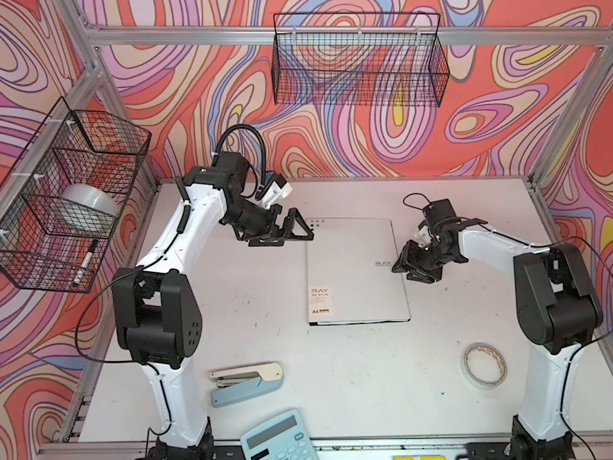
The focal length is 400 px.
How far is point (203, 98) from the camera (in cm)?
107.0
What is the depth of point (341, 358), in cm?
89.4
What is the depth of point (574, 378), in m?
0.599
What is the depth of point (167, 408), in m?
0.584
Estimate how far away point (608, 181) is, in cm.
96.1
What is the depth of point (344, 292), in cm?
97.0
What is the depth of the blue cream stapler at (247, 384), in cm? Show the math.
Edges: (212, 389), (282, 379)
Real size ~ 14.6 cm
Size in the image = sqrt((282 - 212)**2 + (389 - 379)**2) = 71 px
Distance = focal length * real size / size in the image = 400 * 14.6 / 71 = 82.3 cm
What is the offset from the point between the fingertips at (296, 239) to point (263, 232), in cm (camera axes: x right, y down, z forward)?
-5.7, -1.8, -8.6
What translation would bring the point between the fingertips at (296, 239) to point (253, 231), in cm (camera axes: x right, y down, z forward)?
-7.7, -2.0, -8.2
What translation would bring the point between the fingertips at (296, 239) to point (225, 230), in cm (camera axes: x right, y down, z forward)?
-11.7, -2.5, -14.1
